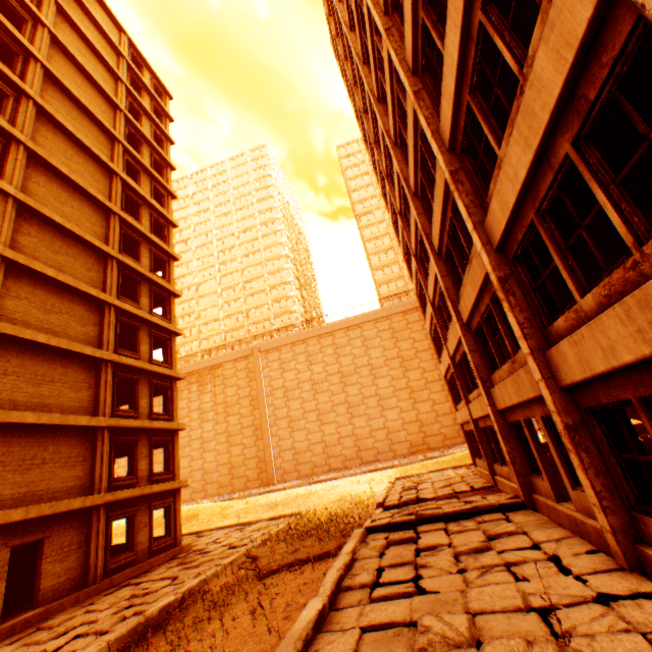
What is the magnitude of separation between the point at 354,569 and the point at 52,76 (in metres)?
26.1

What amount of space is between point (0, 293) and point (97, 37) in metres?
21.7

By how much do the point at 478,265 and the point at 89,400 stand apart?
53.7ft

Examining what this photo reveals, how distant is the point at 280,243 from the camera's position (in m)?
64.0

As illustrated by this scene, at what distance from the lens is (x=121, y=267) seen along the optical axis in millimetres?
18438

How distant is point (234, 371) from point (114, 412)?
32089 mm

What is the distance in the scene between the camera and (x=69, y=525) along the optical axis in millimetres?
12297

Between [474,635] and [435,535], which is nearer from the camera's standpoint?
[474,635]

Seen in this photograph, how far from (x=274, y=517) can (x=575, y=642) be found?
20800 mm

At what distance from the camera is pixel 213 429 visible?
1780 inches

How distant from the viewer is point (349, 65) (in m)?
22.8

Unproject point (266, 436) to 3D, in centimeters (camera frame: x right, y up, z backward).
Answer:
(-780, -1446, -4266)

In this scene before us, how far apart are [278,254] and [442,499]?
184ft

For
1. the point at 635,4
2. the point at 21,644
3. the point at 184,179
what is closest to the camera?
the point at 635,4

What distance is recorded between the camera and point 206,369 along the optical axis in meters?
48.6

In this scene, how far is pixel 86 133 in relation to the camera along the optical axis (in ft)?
61.8

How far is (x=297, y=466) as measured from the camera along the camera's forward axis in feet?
134

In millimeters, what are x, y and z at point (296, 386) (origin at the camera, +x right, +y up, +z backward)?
(-3924, -8193, -44062)

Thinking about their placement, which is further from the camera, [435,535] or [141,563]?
[141,563]

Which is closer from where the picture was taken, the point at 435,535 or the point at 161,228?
the point at 435,535

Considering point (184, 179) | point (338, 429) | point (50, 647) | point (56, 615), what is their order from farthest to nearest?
point (184, 179) → point (338, 429) → point (56, 615) → point (50, 647)

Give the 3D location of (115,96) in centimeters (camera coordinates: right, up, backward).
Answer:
(-1458, 1592, -2259)

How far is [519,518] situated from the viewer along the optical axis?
8594 millimetres
